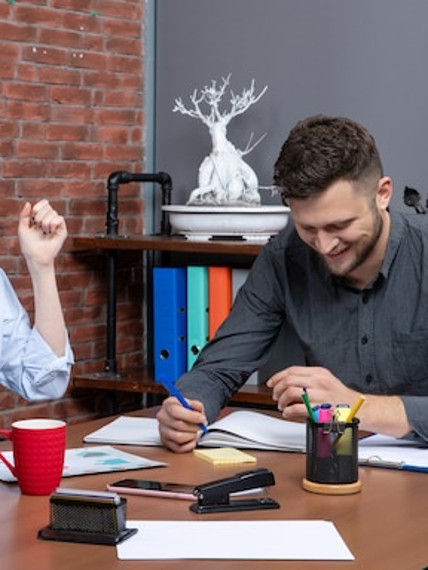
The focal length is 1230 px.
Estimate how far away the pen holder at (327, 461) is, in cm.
178.0
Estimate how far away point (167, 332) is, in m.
3.783
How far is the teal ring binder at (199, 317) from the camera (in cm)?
375.0
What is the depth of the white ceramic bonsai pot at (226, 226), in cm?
368.4
